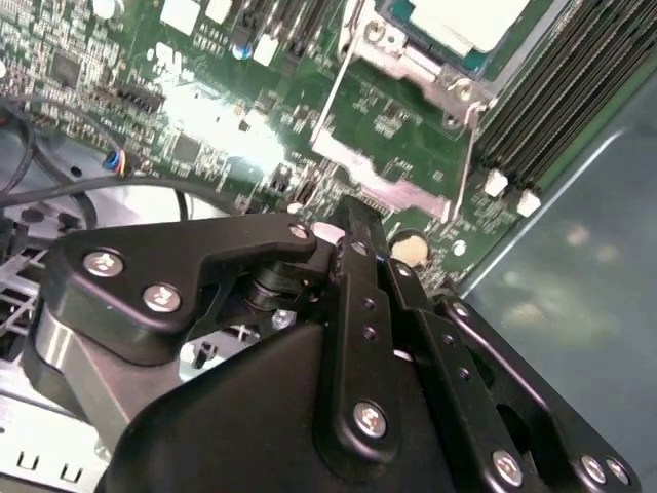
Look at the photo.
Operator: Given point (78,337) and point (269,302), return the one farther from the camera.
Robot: Point (269,302)
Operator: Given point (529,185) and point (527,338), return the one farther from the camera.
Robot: Point (527,338)
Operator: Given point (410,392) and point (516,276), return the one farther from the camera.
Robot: Point (516,276)
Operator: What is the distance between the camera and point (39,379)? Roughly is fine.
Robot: 77 millimeters
